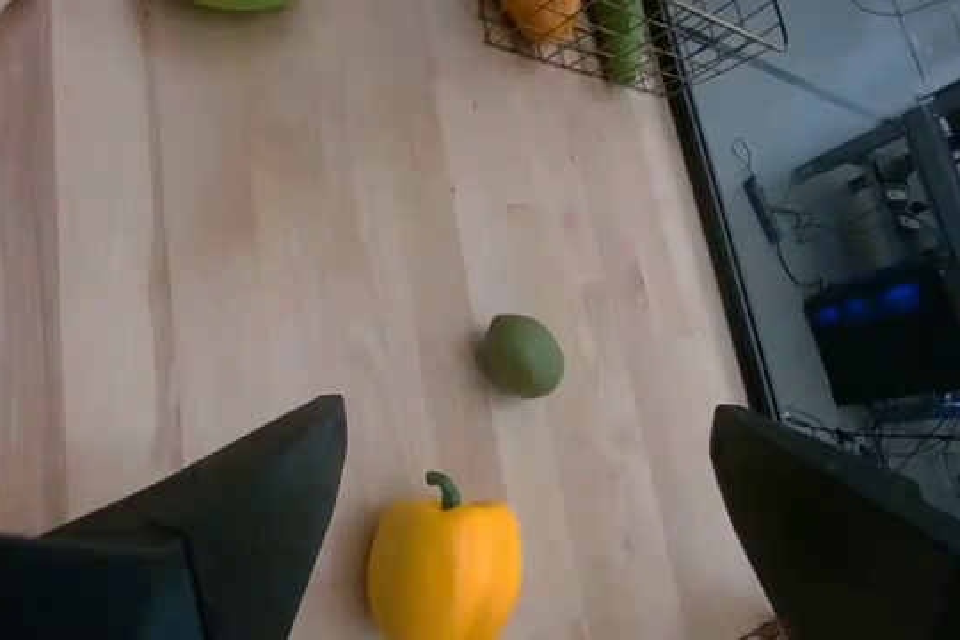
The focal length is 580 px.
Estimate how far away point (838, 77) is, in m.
3.295
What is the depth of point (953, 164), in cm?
227.6
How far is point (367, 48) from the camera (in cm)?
41.2
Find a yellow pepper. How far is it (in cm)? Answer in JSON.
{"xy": [445, 569], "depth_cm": 27.1}
